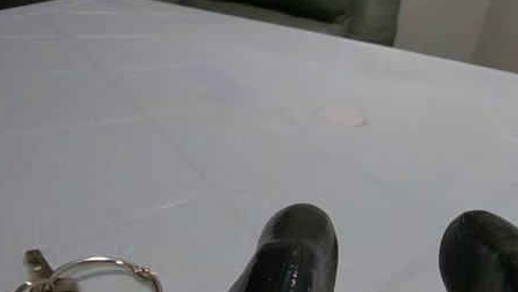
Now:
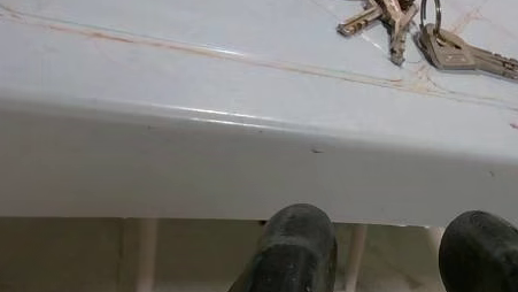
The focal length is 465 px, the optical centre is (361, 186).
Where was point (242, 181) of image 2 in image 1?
out of view
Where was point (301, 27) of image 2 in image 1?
out of view
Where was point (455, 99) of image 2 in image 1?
out of view
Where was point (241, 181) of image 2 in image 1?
out of view
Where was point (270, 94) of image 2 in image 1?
out of view
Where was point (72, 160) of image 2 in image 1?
out of view
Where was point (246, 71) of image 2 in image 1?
out of view
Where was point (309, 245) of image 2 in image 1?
on the gripper
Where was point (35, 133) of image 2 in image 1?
out of view
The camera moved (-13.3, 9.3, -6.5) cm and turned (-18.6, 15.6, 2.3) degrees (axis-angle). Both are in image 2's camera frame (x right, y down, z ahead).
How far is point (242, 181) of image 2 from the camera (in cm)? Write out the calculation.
Match in image 1: out of view, so can't triangulate
Depth ≈ 14.2 cm
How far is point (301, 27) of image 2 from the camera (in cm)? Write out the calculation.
Match in image 1: out of view, so can't triangulate
Depth ≈ 18.3 cm
